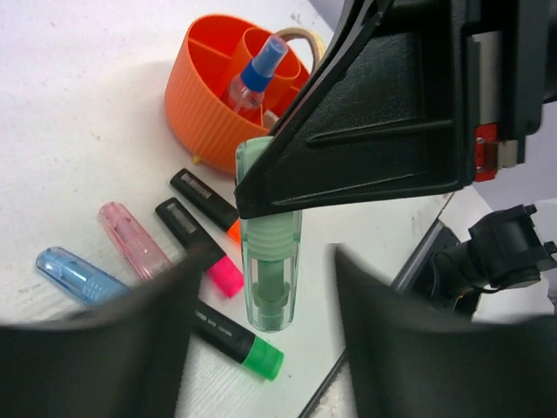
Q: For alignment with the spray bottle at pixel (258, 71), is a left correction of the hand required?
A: Yes
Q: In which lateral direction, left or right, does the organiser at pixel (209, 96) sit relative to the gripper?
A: Left, judging by the image.
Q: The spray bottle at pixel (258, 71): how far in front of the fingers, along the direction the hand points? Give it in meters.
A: 0.175m or so.
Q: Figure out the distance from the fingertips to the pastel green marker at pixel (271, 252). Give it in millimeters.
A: About 11mm.
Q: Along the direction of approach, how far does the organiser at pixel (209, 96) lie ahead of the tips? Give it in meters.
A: That'd be 0.183m.
